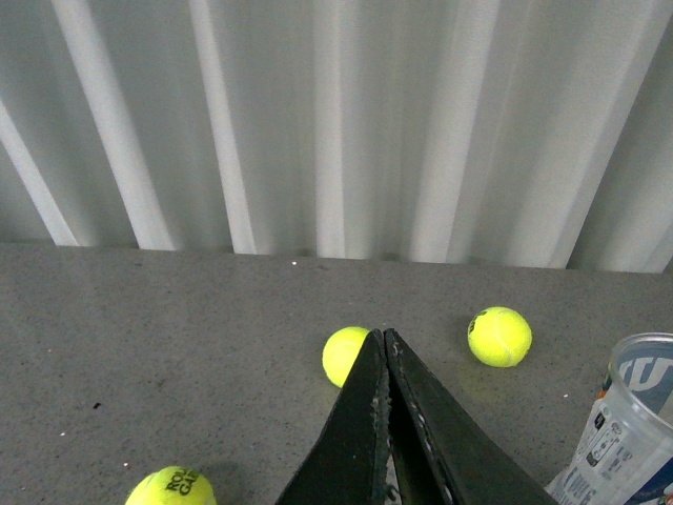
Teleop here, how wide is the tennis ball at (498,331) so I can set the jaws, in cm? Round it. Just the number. 7
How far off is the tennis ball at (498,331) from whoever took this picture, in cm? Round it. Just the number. 46
